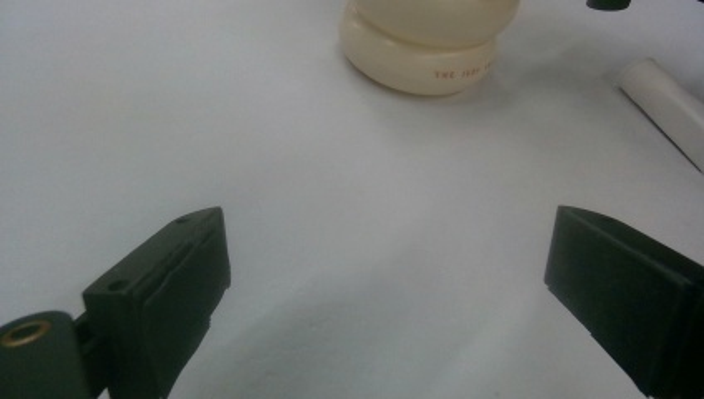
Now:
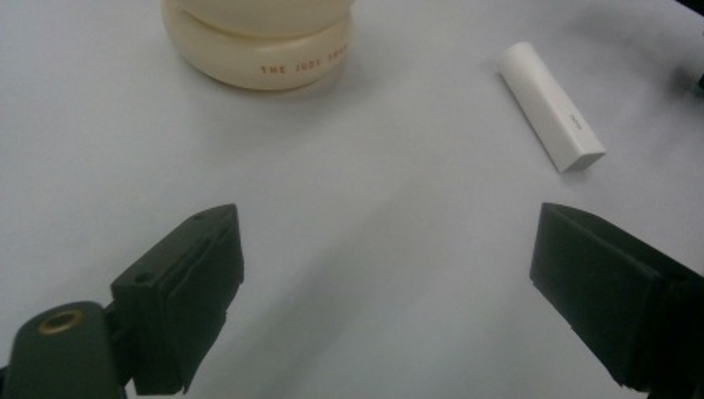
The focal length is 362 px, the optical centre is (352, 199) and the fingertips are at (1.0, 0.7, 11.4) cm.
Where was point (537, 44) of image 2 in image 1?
[660, 60]
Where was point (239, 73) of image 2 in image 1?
[397, 75]
